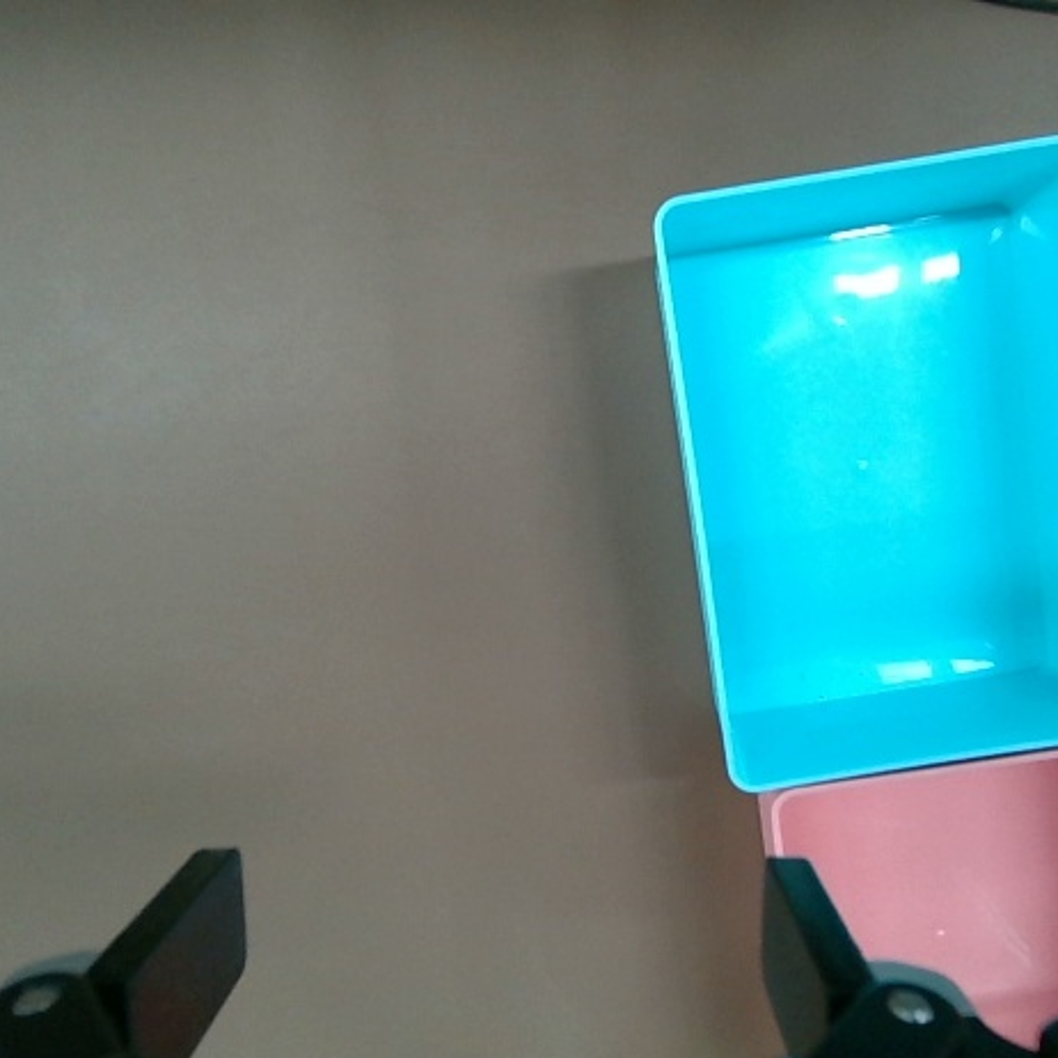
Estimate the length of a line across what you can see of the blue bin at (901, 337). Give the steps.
Real span ≈ 31.9 cm
Edge pixels: (885, 167), (966, 756)
Span in the image = sqrt((966 - 885)^2 + (756 - 167)^2) = 595 px
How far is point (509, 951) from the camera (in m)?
0.616
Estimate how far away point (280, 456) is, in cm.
56.8
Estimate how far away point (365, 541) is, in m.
0.575
